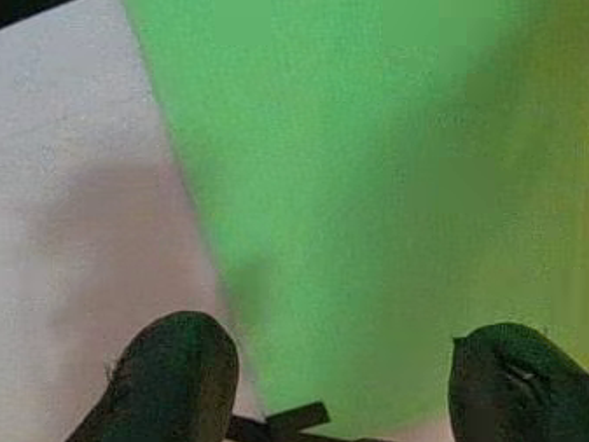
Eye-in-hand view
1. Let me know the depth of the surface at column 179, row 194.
The distance from the camera to the surface at column 179, row 194 is 0.277 metres.
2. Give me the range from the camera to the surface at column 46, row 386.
The estimated depth of the surface at column 46, row 386 from the camera is 0.309 metres.
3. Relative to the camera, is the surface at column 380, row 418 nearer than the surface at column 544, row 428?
no
